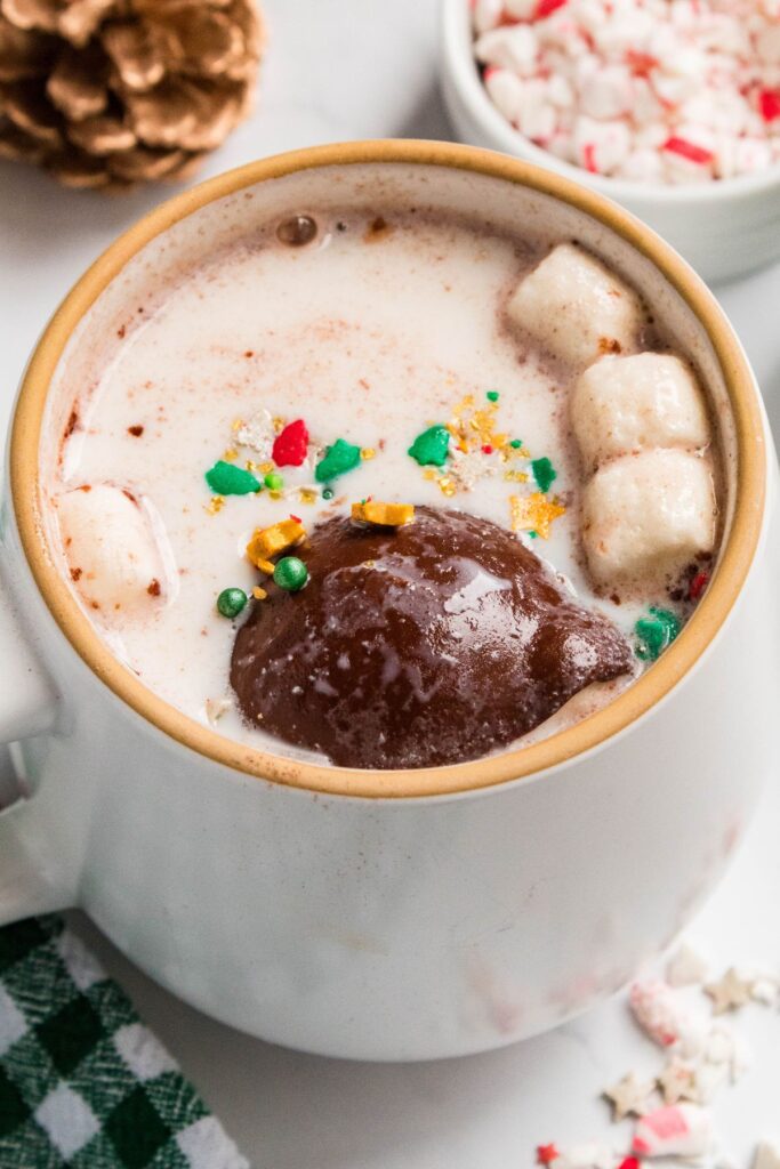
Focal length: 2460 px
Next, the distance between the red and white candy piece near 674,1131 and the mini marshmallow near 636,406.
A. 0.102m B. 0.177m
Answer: A.
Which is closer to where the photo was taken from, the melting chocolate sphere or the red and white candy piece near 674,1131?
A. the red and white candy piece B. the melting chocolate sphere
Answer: B.
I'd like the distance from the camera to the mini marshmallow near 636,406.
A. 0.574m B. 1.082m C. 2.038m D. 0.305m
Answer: D.
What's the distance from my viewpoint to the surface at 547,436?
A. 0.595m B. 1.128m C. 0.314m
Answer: C.
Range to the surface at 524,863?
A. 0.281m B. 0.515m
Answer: A.
